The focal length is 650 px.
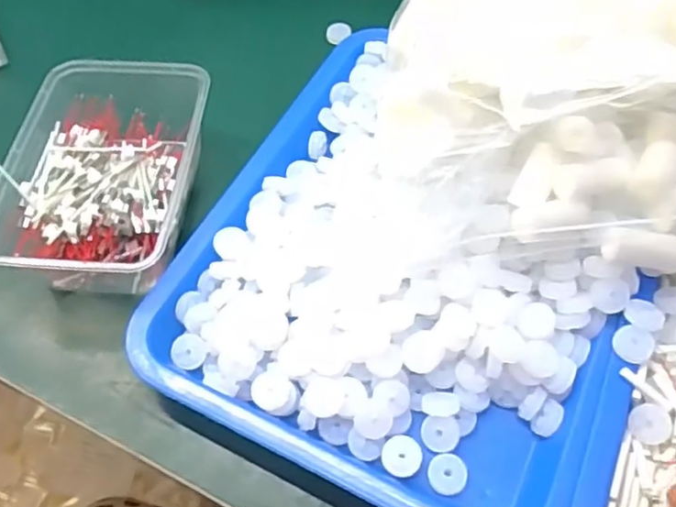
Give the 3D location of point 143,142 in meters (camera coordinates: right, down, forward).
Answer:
(-0.137, -0.078, 0.457)

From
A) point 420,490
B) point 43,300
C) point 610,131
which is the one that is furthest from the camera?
point 43,300

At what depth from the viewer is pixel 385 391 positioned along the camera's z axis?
1.213 ft

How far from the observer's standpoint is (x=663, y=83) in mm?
354

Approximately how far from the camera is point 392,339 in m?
0.371

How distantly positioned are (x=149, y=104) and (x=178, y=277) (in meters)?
0.152

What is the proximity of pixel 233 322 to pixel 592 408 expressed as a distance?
0.204 metres

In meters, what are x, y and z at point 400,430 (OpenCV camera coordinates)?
(0.035, 0.100, 0.371)

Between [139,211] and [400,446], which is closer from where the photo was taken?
[400,446]

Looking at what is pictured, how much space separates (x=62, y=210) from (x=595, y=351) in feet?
1.091

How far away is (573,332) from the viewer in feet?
1.237

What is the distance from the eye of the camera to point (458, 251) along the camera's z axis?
0.382 meters

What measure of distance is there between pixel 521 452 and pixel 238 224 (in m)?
0.219

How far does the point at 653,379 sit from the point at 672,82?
0.163 meters

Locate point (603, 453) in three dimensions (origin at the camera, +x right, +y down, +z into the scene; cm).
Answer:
(13.6, 10.3, 33.7)

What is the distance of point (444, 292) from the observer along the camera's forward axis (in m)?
0.381

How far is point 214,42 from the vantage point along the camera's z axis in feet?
2.134

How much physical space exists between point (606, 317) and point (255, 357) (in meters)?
0.202

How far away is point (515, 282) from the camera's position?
386mm

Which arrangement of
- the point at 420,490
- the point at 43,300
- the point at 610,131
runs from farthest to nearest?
the point at 43,300 > the point at 610,131 > the point at 420,490

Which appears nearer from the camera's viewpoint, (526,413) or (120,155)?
(526,413)

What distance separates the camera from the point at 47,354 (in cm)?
42.5

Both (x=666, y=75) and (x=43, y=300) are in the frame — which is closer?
(x=666, y=75)
